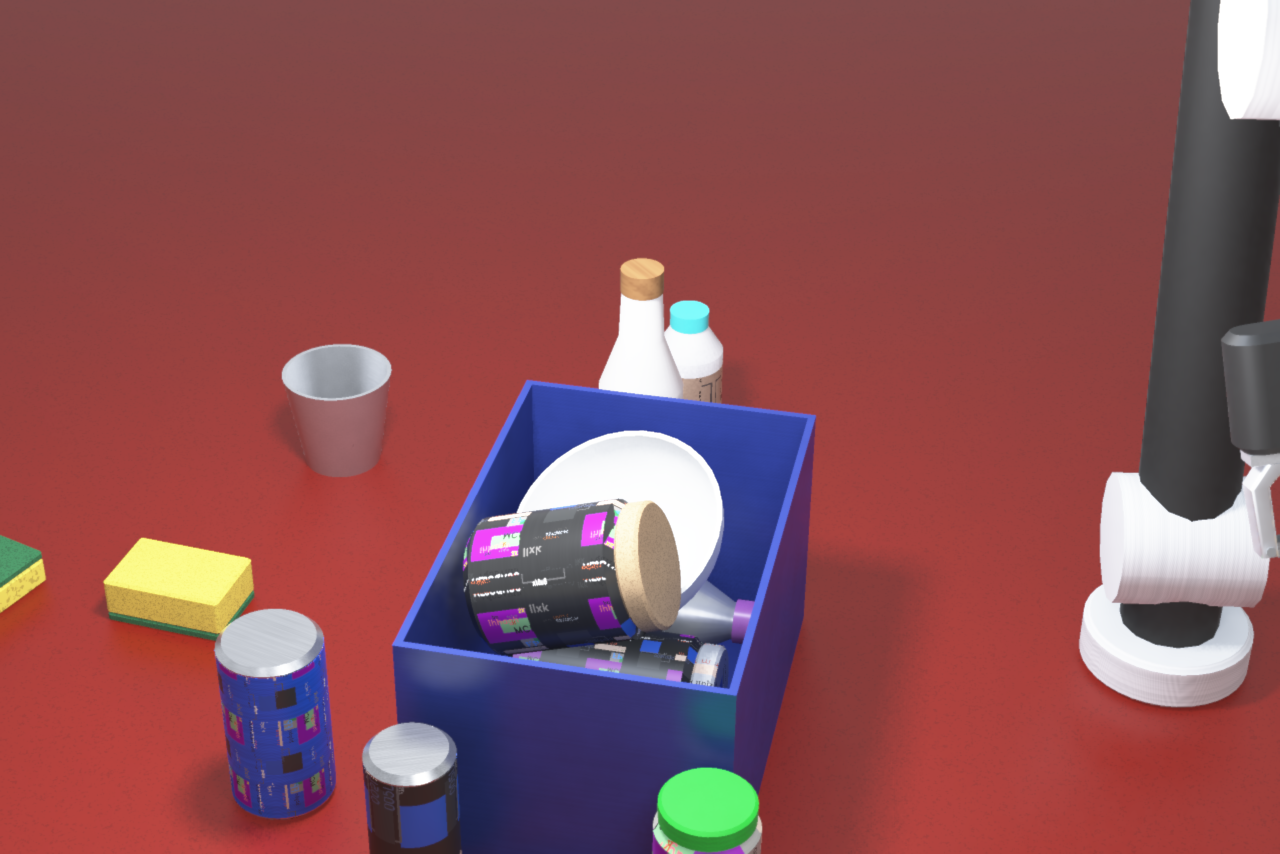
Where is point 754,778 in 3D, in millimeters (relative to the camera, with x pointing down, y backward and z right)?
(219, -1356, 71)

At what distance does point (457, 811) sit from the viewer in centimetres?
124.3

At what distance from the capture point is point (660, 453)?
1420 millimetres

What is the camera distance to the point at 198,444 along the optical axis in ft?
5.682

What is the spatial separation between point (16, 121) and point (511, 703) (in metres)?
1.240

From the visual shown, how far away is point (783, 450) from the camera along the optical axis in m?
1.472

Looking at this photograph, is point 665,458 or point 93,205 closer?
point 665,458

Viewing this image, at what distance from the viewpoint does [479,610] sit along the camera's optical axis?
1296 mm

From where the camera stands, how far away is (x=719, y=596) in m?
1.485

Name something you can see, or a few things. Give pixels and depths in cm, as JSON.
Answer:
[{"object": "jar", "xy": [572, 576], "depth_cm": 127.5}, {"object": "cup", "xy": [339, 422], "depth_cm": 165.7}]

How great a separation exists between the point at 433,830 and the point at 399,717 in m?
0.078

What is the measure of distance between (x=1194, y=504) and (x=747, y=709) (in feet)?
1.143

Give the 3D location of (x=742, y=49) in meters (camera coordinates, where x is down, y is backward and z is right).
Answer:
(-0.420, -2.419, 0.114)

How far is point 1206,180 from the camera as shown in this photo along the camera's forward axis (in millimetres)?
1338

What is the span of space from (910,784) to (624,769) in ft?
0.772

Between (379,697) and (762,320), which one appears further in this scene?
(762,320)

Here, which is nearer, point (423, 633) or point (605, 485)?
point (423, 633)

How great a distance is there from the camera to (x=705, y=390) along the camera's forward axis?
1.704 meters
